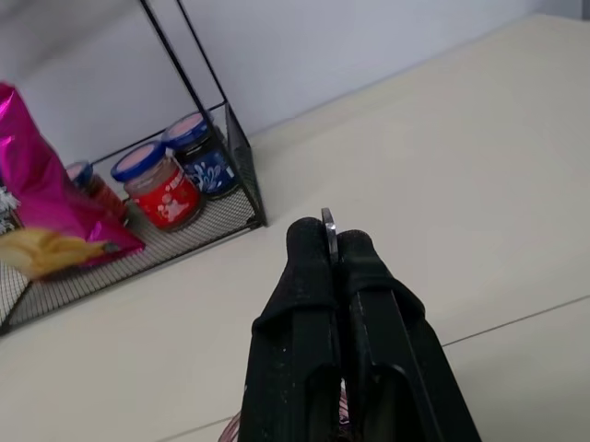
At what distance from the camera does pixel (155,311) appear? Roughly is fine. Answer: Somewhere near 30cm.
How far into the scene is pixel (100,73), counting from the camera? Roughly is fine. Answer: It's 45cm away.
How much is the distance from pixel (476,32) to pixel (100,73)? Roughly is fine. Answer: Just about 51cm.
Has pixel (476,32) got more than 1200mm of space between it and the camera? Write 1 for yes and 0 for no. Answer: 0
